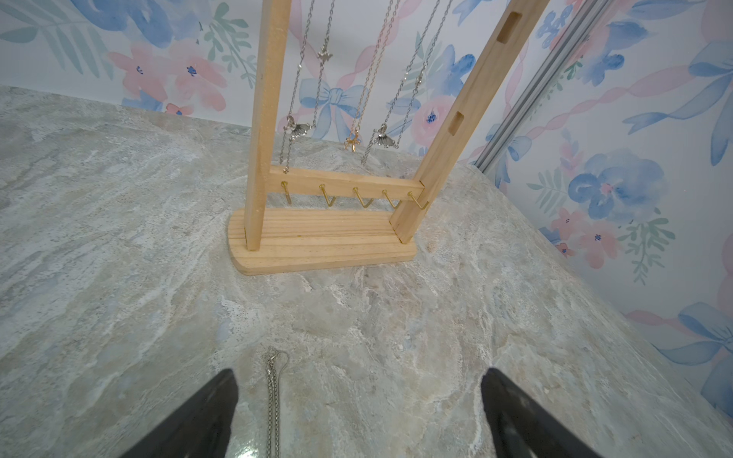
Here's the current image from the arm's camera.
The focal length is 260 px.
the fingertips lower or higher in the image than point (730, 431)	higher
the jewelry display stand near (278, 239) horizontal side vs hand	left
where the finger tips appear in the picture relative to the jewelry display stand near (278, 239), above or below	below
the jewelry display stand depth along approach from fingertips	201 mm
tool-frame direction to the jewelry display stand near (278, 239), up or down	down
